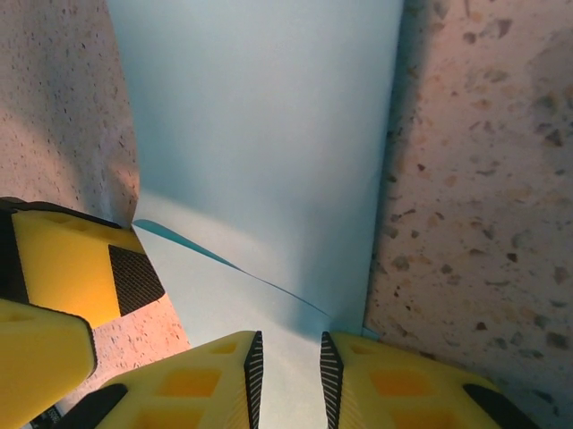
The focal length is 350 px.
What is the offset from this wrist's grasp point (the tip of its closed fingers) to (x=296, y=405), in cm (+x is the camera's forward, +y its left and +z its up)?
(1.6, -0.1, -2.4)

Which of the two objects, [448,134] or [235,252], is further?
[235,252]

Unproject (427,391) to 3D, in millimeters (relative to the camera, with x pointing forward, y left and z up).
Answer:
(61, -25, -31)

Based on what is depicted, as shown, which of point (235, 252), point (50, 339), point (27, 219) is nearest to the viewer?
point (50, 339)

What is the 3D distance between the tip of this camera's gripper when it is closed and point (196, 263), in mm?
50

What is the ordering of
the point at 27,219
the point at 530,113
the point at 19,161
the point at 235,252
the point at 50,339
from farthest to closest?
the point at 19,161 → the point at 27,219 → the point at 235,252 → the point at 50,339 → the point at 530,113

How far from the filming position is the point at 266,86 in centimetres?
8.5

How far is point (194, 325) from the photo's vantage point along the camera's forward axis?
135 millimetres

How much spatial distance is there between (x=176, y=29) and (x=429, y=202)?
0.283 feet

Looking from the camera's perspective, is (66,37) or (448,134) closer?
(448,134)

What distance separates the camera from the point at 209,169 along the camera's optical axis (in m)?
0.107

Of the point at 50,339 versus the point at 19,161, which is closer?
the point at 50,339

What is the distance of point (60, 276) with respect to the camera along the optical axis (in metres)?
0.137

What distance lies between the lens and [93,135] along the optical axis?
0.511 ft

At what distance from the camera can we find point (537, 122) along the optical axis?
2.12 inches

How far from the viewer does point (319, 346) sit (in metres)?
0.096

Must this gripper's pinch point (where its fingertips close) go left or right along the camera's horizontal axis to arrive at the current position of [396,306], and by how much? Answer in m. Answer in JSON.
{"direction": "right", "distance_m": 0.023}

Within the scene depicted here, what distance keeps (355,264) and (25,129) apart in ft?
0.767

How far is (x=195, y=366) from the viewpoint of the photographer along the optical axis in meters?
0.070

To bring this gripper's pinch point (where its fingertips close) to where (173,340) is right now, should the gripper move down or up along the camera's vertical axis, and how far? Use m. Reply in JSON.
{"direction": "down", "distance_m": 0.019}

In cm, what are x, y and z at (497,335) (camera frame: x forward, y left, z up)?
(6.6, -4.0, -2.2)

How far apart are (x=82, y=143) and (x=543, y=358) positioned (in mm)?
187

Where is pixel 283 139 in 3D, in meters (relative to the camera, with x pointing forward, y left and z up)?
(0.086, 0.001, 0.019)

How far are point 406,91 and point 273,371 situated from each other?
9.1 cm

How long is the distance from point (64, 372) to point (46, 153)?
0.170 metres

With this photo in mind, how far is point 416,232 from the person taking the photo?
7.1 cm

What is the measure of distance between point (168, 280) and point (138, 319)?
0.182ft
